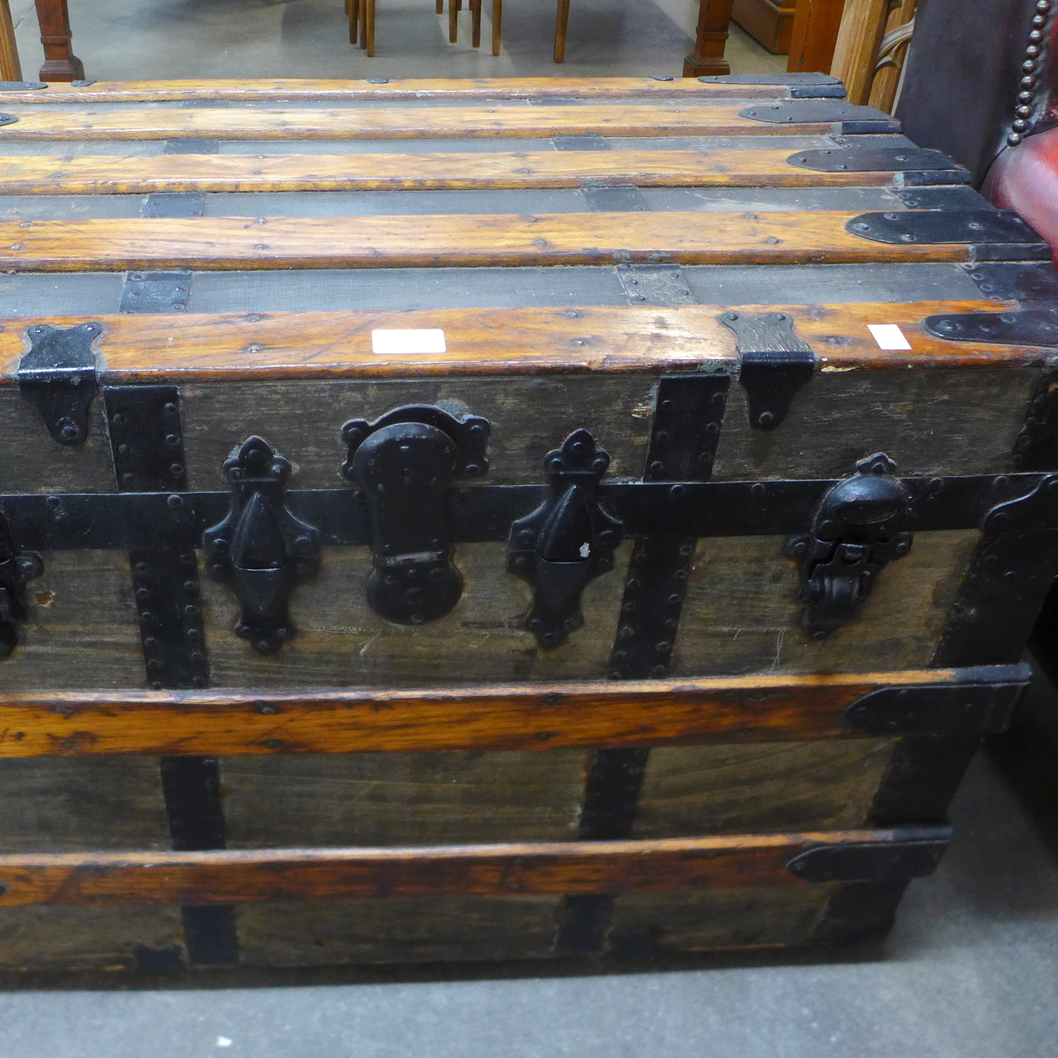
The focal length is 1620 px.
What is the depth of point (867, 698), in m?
1.078
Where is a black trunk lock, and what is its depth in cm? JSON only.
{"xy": [413, 504], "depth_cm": 94.5}
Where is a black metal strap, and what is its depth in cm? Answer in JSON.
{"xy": [353, 524], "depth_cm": 96.6}
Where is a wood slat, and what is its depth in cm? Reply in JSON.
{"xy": [359, 361], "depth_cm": 91.3}
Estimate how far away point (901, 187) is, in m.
1.155
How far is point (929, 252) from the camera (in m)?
1.055
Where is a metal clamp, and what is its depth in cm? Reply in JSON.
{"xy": [260, 546], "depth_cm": 95.2}
